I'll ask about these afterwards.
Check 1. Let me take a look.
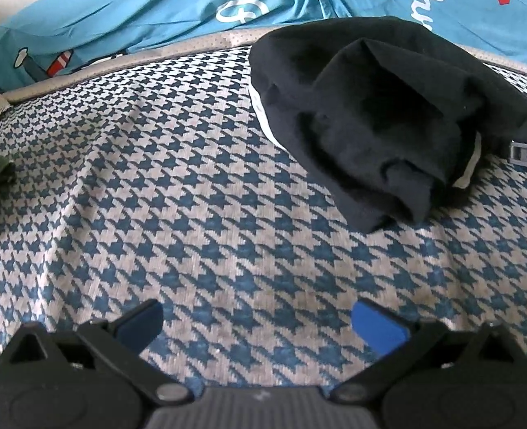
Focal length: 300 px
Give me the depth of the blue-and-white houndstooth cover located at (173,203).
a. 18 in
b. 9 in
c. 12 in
b.
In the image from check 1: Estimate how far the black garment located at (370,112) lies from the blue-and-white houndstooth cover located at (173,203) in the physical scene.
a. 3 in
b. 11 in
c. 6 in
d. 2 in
c.
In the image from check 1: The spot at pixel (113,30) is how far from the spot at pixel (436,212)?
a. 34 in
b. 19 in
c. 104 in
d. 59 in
b.
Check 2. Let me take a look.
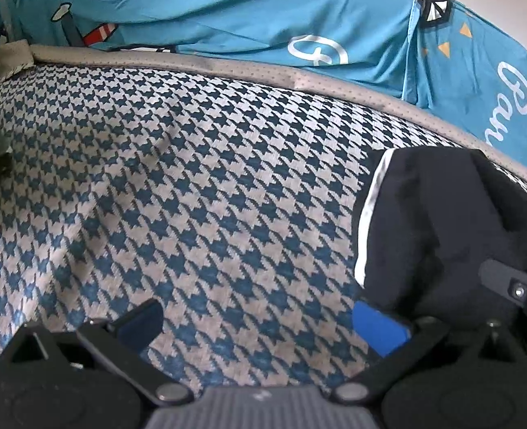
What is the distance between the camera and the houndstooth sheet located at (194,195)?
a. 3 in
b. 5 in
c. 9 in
c.
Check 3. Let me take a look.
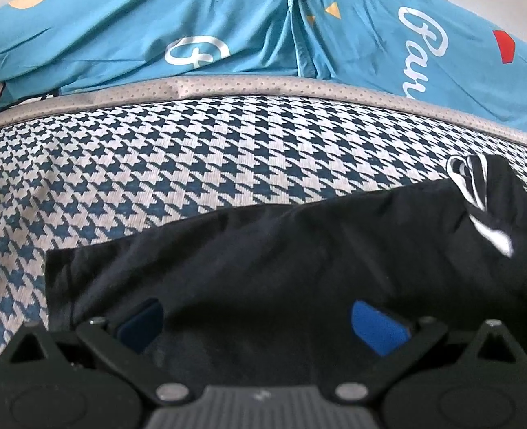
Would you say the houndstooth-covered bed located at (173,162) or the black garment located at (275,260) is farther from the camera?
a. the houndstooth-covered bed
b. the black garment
a.
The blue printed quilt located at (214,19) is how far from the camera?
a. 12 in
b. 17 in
a.
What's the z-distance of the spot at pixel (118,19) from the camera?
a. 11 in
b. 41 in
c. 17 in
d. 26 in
a.
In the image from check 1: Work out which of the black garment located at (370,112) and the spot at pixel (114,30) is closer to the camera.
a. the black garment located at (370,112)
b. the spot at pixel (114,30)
a.
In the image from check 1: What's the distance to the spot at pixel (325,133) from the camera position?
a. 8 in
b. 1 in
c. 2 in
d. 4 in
a.
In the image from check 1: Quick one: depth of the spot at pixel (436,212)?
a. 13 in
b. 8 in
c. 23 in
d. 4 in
b.
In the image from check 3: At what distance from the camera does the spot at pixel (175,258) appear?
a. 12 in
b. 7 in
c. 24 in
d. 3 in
b.
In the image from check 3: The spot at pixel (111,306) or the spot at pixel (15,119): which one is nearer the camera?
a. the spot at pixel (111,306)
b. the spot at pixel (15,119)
a.
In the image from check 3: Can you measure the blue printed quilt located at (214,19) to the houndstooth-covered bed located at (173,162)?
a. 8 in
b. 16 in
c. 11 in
a.
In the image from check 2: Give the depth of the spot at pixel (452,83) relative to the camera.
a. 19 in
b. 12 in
b.
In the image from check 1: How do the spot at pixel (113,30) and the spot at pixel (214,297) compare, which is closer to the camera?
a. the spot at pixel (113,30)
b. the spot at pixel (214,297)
b.
